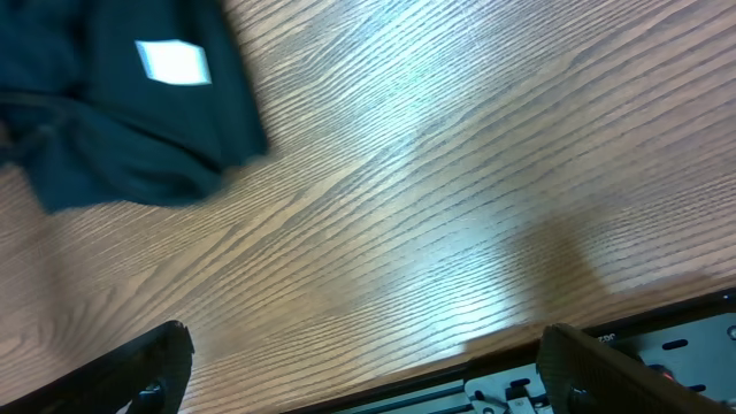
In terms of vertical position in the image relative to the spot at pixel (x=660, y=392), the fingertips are further up.
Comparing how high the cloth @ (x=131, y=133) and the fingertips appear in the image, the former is higher.
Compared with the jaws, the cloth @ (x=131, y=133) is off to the left.
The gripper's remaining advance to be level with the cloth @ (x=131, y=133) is 0.251m.
